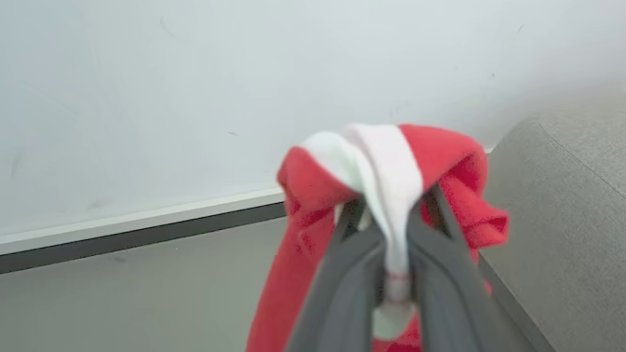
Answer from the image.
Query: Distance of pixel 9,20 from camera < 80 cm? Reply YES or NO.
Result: YES.
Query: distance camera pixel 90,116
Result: Around 64.1 cm.
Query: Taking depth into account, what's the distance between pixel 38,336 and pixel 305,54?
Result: Around 54.5 cm.
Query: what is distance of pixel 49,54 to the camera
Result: Around 57.7 cm.
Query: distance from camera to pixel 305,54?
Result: Around 67.1 cm.
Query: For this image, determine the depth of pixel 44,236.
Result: Around 73.3 cm.
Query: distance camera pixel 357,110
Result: Around 76.2 cm.
